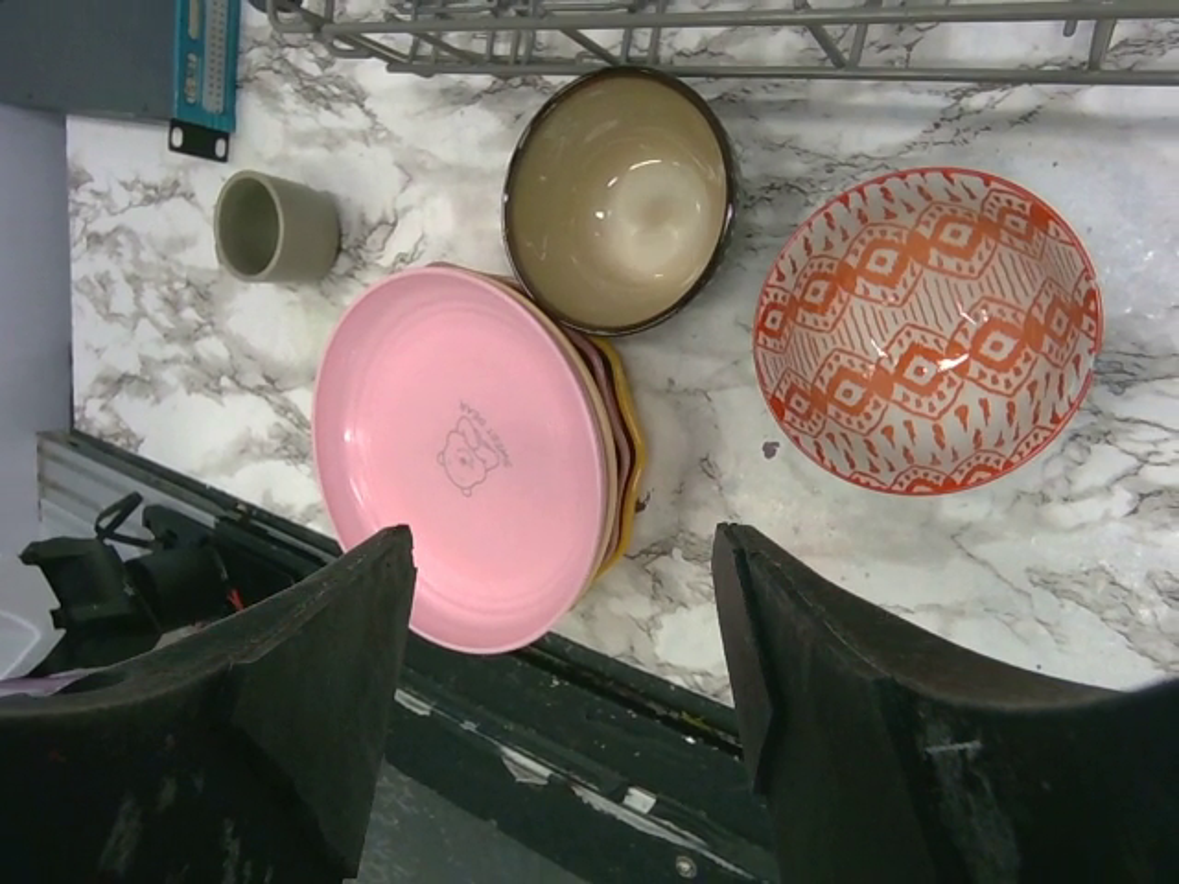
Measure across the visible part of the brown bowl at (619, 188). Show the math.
Actual size ≈ 11.1 cm
Edge pixels: (619, 69), (619, 334)
Apparent size = 334 − 69 = 265 px
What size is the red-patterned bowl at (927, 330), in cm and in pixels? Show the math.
Actual size ≈ 11.7 cm
Edge pixels: (927, 168), (927, 494)
Apparent size = 494 − 168 = 326 px
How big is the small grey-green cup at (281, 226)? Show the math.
Actual size ≈ 7.7 cm
Edge pixels: (214, 226), (338, 226)
Apparent size = 338 − 214 = 124 px
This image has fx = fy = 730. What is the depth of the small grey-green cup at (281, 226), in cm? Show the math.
Distance from the camera = focal length × actual size / apparent size = 730 × 7.7 / 124 = 45.3 cm
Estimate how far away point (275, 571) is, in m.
0.545
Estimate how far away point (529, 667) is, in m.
0.445
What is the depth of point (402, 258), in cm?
44.9
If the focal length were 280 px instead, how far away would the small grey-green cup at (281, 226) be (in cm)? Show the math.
Distance from the camera = focal length × actual size / apparent size = 280 × 7.7 / 124 = 17.4 cm
